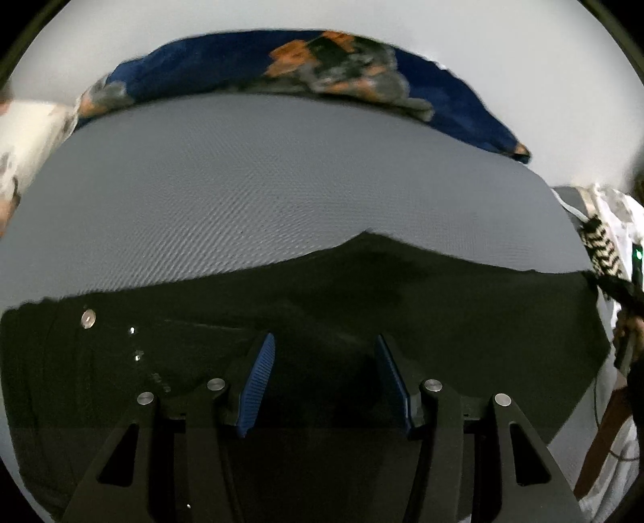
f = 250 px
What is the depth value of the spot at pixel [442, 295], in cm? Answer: 17.7
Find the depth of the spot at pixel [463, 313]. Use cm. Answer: 17.3
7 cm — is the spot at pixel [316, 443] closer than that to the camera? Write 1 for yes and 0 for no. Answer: 0
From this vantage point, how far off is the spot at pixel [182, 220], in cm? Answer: 17.7
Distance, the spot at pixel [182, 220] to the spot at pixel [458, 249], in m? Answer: 0.254
